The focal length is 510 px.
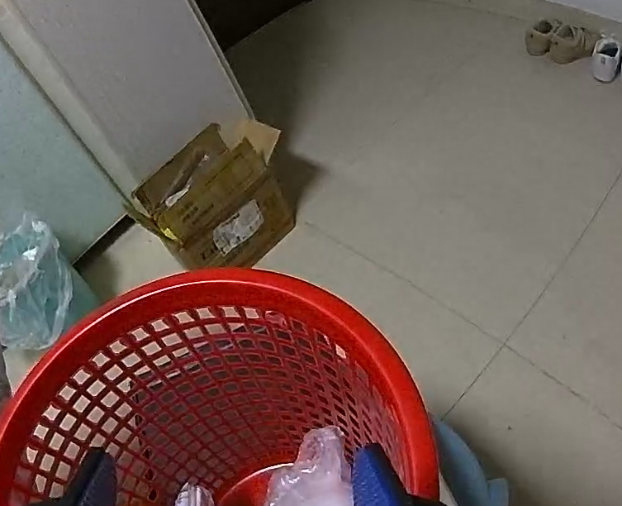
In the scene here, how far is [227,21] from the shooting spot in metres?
1.958

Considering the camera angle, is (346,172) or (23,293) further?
(346,172)

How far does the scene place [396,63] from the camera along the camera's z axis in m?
1.556

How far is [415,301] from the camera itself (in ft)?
3.182

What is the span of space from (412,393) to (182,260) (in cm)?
94.7

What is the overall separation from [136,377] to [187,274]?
0.218ft

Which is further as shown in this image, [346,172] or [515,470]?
[346,172]

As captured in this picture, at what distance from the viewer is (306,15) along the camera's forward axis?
202.3 cm

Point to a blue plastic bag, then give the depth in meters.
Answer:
(30, 279), 0.958 meters

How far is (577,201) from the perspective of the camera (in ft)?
3.324

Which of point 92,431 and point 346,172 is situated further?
point 346,172

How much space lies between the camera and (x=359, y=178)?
1.244 metres

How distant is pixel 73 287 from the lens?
3.515ft

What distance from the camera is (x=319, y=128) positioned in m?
1.431

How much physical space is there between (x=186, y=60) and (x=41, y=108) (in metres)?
0.385

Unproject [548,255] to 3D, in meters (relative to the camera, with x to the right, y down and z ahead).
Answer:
(0.481, -0.011, 0.949)

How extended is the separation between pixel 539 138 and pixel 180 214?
88.0cm

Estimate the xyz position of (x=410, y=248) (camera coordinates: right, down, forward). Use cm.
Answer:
(20.8, -1.3, 105.8)
